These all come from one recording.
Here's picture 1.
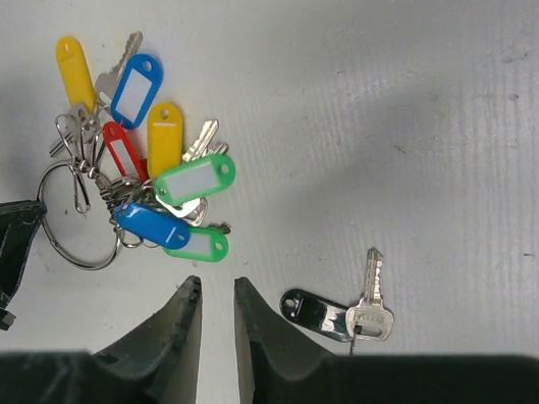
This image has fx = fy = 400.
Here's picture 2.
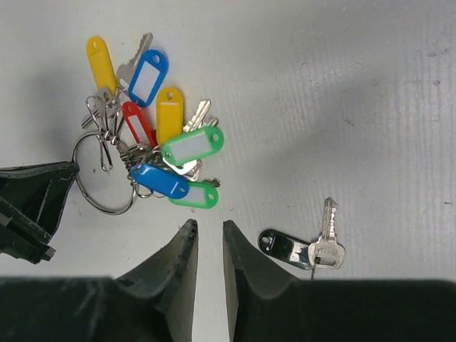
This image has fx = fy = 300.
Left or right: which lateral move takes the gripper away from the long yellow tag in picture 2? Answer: Right.
